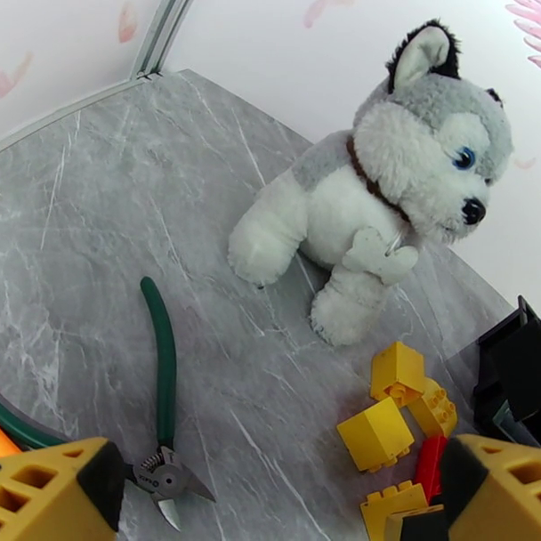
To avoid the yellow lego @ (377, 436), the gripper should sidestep left.
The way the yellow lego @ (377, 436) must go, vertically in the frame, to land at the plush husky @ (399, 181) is up.
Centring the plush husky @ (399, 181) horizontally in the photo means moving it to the left.
